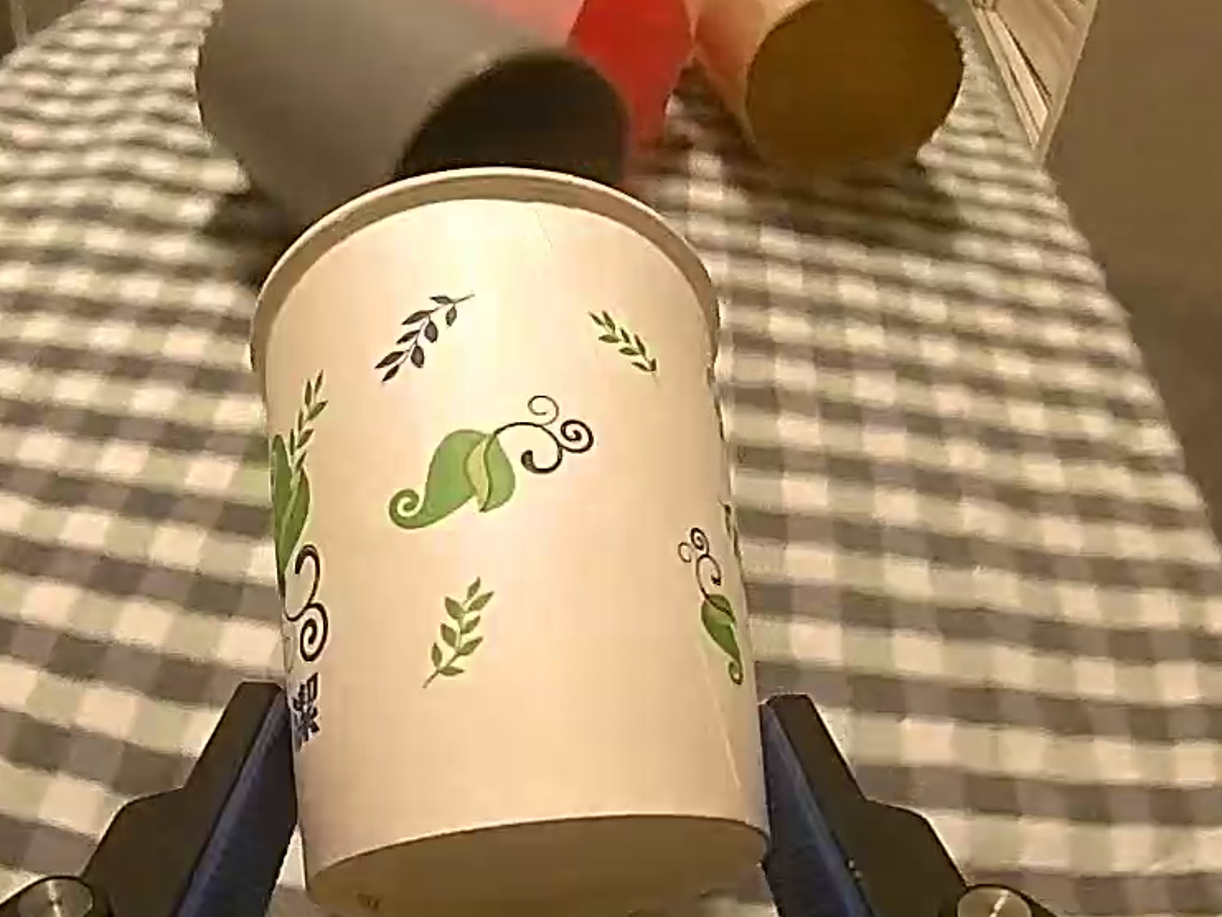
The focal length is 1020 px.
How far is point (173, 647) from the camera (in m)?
0.172
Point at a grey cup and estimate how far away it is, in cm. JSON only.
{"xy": [338, 73], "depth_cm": 20.7}
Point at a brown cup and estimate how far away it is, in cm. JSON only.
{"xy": [823, 37], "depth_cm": 26.2}
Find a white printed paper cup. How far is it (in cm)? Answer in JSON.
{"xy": [503, 526], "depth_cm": 10.3}
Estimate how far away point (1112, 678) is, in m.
0.175
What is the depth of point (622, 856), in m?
0.096
